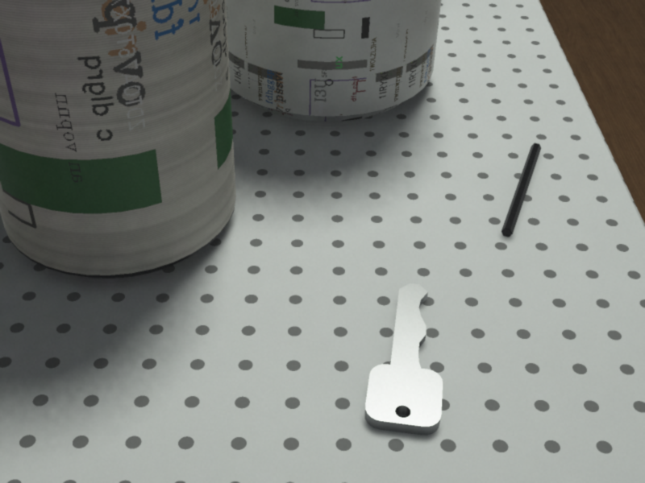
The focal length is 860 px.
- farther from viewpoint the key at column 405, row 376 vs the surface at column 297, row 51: The surface at column 297, row 51
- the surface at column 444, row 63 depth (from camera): 14.5 inches
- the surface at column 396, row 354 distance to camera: 9.2 inches
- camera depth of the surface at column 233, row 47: 12.7 inches
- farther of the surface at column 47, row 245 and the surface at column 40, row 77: The surface at column 47, row 245
